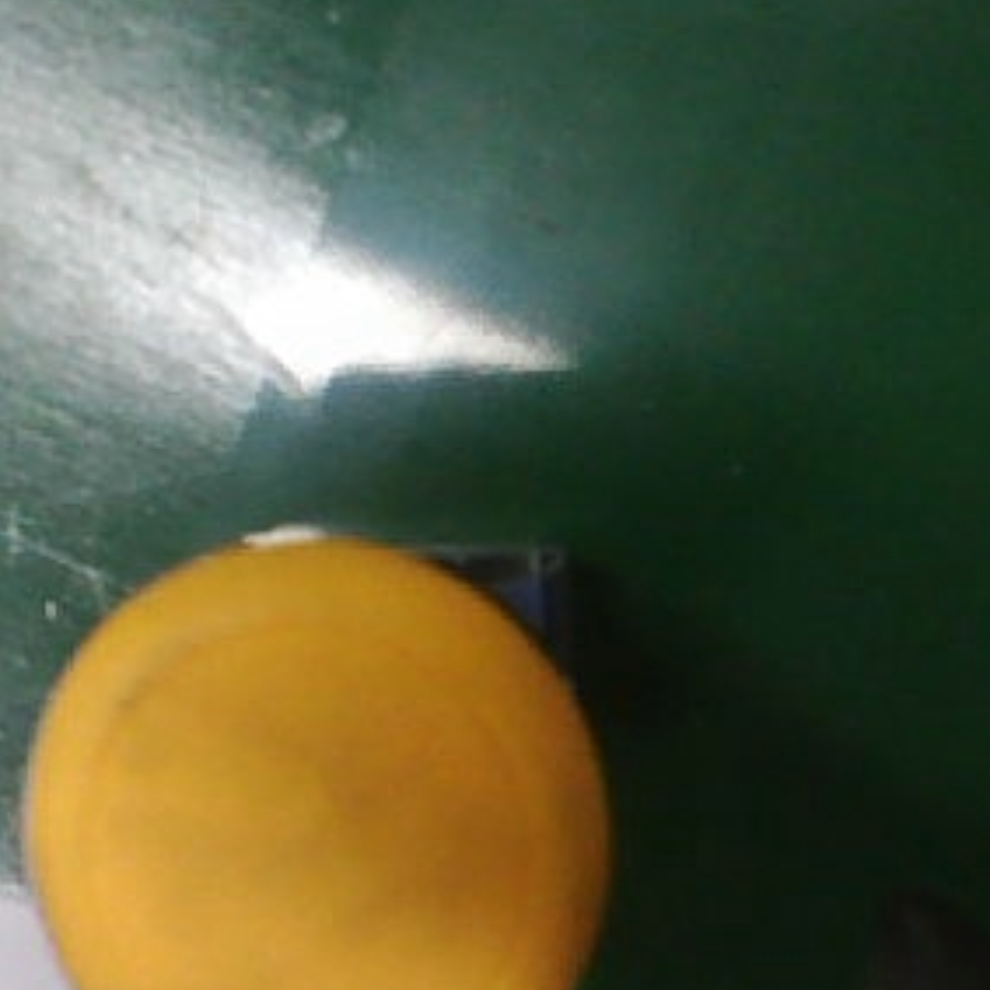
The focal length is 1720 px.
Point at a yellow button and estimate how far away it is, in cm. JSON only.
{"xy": [316, 809], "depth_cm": 11.5}
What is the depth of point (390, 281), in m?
0.180
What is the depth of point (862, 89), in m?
0.175
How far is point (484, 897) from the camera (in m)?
0.116
